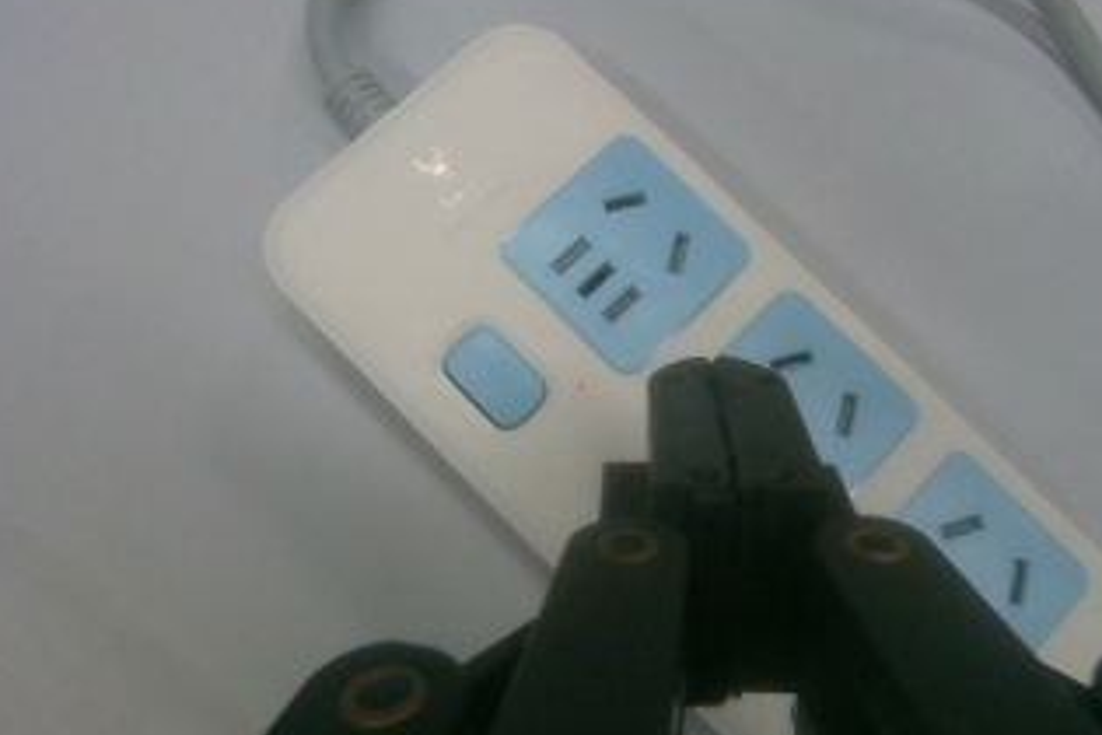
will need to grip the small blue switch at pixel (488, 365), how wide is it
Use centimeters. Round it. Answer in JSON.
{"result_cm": 1}
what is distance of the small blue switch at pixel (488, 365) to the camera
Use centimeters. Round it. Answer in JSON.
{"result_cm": 13}
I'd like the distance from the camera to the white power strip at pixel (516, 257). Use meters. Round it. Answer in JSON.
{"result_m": 0.14}
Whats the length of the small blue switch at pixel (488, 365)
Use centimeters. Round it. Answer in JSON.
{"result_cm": 2}
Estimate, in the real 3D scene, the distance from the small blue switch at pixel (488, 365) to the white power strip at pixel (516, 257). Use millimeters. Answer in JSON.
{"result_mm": 20}
